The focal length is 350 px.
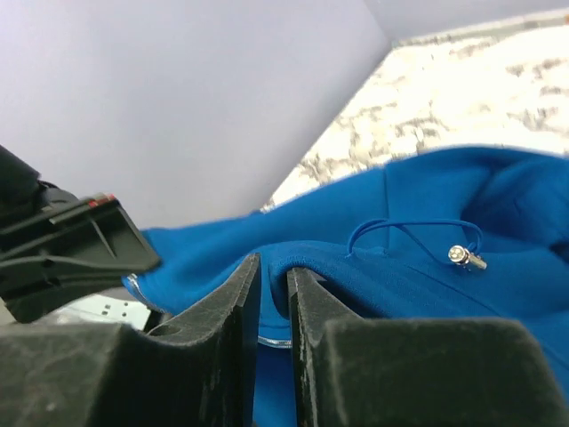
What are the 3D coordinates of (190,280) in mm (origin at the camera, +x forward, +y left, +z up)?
(222, 61, -41)

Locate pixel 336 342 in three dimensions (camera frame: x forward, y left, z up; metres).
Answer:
(0.033, -0.005, -0.012)

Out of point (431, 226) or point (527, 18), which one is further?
point (527, 18)

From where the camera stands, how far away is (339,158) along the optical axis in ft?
2.370

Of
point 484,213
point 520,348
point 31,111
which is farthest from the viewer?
point 31,111

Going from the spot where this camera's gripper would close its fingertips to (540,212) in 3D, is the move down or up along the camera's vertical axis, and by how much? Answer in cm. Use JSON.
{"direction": "up", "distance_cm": 2.3}

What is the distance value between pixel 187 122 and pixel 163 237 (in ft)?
1.788

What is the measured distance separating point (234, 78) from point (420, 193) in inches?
23.13

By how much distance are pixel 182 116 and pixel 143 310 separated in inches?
16.19

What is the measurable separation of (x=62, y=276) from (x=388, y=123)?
598 mm

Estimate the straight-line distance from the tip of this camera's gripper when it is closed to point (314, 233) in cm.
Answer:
13.0

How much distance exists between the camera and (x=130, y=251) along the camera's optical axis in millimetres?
246

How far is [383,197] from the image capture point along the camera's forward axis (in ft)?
0.974

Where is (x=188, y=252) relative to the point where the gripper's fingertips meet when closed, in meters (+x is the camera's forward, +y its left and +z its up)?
(0.094, 0.063, -0.006)

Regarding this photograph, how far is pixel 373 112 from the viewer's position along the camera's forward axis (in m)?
0.730

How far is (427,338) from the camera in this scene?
0.032 meters

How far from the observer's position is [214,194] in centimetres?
82.4

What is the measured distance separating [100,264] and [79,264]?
0.63 inches

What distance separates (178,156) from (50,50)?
28.9cm

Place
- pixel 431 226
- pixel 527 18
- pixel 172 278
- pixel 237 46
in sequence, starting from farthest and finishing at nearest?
pixel 237 46
pixel 527 18
pixel 431 226
pixel 172 278

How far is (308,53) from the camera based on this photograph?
0.808 metres

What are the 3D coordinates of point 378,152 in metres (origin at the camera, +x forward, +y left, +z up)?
(0.643, -0.168, 0.117)

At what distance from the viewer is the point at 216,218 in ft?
2.768

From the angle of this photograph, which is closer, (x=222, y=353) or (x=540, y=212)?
(x=222, y=353)

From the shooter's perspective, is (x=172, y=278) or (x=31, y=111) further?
(x=31, y=111)

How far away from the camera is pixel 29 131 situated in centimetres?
64.3

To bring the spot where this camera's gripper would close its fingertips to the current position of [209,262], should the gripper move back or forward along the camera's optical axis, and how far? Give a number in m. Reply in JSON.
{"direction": "forward", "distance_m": 0.087}
